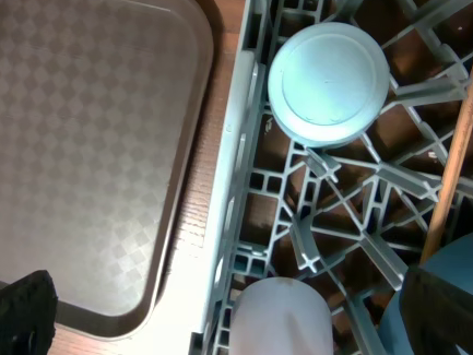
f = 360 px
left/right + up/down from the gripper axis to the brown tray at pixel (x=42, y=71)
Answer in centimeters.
left by 15.2cm, then up by 2.3cm
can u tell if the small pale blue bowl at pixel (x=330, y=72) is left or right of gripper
right
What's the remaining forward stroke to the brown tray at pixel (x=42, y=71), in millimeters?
approximately 233mm
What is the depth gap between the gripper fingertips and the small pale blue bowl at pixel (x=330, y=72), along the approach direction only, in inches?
approximately 4.0in
